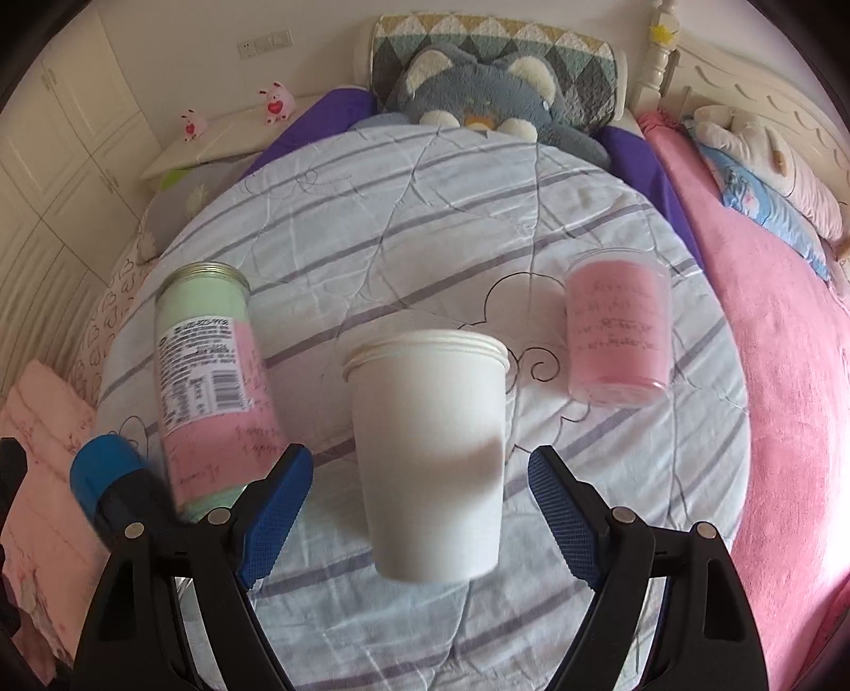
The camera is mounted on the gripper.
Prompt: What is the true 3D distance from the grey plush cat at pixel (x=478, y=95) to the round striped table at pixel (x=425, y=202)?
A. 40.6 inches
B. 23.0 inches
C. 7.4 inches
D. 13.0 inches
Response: B

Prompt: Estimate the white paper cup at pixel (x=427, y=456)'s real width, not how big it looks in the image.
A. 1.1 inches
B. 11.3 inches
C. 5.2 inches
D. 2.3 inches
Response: D

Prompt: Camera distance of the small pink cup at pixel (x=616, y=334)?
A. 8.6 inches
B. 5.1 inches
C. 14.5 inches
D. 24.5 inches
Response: B

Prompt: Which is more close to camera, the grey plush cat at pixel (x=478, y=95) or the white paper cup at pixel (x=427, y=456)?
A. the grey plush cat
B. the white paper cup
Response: B

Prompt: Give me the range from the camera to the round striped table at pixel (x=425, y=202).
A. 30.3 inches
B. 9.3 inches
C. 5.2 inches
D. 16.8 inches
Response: B

